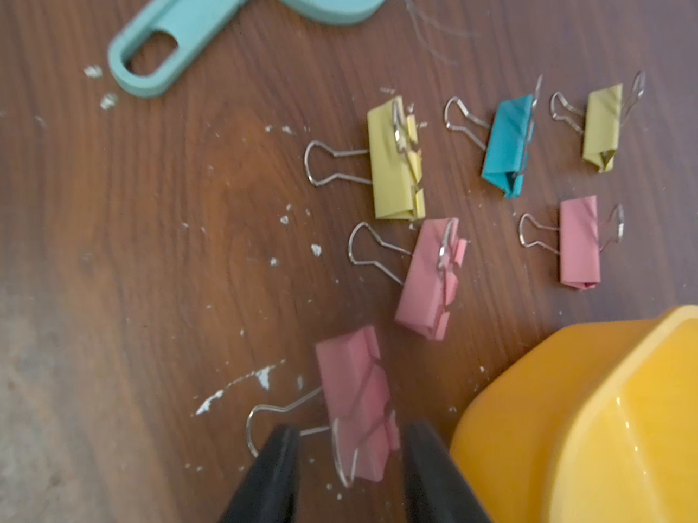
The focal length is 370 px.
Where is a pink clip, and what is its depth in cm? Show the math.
Pixel: (430, 288)
Edge pixels: (418, 332), (448, 219)
Apparent span = √((448 − 418)² + (332 − 219)²) = 117 px
True span ≈ 5.5 cm
Depth = focal length × true span ÷ apparent span = 370 × 5.5 ÷ 117 = 17.4 cm
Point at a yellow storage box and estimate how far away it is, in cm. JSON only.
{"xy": [614, 453], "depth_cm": 23.4}
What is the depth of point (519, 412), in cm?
15.8
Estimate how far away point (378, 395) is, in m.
0.168
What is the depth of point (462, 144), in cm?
23.1
